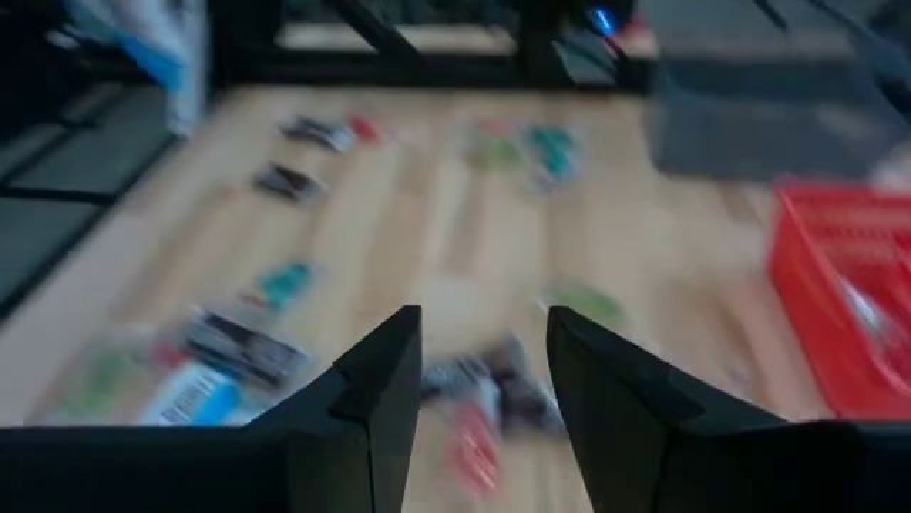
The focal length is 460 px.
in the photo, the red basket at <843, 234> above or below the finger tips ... Above.
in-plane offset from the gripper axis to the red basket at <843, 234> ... Right: 25.5 centimeters / down: 4.2 centimeters.
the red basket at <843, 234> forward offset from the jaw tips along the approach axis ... 20.2 centimeters.
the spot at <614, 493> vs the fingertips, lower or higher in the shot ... Lower.
